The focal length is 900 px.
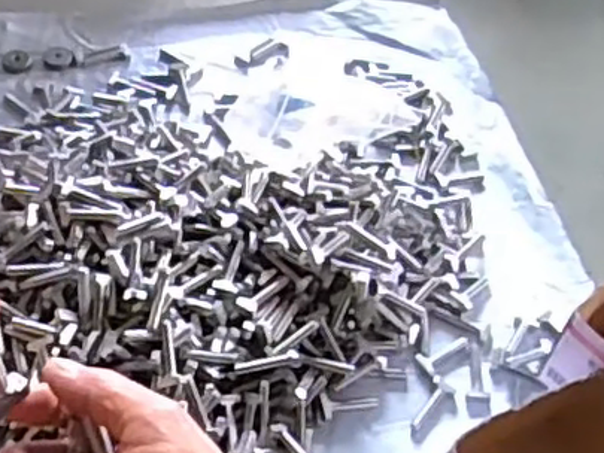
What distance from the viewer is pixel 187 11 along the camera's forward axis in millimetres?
1071

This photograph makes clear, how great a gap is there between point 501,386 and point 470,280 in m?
0.108

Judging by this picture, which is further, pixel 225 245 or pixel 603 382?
pixel 225 245

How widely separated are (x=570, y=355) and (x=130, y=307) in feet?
1.195

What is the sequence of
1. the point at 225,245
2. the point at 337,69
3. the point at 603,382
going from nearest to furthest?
the point at 603,382, the point at 225,245, the point at 337,69

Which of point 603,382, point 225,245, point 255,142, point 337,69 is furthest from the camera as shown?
point 337,69

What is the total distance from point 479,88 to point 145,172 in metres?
0.427

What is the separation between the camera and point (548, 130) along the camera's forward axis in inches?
40.95

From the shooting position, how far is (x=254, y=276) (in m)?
0.790

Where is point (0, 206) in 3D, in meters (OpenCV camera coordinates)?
(-0.269, -0.018, 0.791)

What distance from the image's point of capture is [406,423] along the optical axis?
778 millimetres

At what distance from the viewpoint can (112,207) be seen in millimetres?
767

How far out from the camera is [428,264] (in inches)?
33.95

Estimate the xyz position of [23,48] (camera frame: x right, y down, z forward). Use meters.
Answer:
(-0.314, -0.201, 0.992)

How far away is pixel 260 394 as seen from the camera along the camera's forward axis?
0.745 metres

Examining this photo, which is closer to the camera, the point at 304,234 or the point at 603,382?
the point at 603,382

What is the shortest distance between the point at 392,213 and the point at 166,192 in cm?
21.8

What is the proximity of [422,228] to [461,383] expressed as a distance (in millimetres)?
153

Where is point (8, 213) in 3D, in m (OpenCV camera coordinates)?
(-0.256, -0.011, 0.772)

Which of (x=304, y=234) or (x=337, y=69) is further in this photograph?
(x=337, y=69)

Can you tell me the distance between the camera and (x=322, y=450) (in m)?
0.751

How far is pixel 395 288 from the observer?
0.826 metres

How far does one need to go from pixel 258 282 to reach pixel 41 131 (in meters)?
0.276
